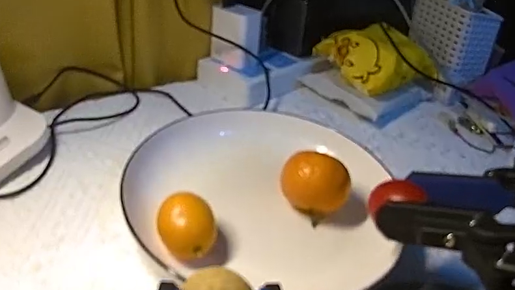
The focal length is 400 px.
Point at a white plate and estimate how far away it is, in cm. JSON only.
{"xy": [252, 148], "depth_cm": 29.7}
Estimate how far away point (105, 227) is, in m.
0.240
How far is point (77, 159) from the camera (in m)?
0.291
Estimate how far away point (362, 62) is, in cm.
35.8
